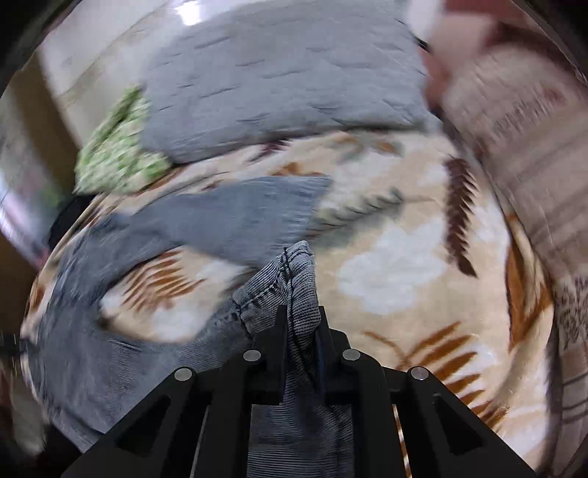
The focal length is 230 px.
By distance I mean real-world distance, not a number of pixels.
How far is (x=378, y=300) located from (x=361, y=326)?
0.029m

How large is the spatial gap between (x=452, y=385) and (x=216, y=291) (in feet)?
0.775

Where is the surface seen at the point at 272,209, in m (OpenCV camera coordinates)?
(-0.030, -0.051, 0.272)

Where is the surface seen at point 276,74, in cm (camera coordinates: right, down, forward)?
(-4.0, -33.5, 32.8)

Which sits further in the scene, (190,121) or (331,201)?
(190,121)

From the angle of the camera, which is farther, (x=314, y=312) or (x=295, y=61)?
(x=295, y=61)

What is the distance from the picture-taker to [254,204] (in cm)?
28.2

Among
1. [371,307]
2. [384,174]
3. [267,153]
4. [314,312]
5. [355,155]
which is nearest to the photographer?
[314,312]

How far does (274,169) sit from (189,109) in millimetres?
249

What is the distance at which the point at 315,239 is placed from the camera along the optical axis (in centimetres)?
24.9

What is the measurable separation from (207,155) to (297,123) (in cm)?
21.0

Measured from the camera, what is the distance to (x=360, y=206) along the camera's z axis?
0.267m

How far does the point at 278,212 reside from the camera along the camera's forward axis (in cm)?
26.7

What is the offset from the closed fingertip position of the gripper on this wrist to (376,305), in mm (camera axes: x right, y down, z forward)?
(68, 10, 57)

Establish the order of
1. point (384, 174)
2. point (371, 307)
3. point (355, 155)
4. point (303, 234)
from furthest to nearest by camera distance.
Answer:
point (355, 155)
point (384, 174)
point (303, 234)
point (371, 307)

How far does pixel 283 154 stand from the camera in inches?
14.73

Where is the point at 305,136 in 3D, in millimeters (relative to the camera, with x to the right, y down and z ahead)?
(15, -224, 401)

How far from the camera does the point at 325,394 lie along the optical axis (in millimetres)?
63

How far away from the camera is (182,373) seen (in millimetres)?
63

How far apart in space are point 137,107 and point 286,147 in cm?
44.8

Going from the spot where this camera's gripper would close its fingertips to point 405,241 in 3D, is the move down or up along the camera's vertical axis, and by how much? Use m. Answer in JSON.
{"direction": "up", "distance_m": 0.047}

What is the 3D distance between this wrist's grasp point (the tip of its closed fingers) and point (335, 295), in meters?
0.081

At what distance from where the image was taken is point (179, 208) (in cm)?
29.2

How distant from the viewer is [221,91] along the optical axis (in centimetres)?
34.9

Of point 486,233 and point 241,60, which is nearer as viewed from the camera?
point 486,233

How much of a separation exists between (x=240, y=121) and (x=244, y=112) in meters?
0.019

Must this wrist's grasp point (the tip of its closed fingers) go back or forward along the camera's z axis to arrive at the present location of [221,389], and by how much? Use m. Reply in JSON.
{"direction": "back", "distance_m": 0.071}
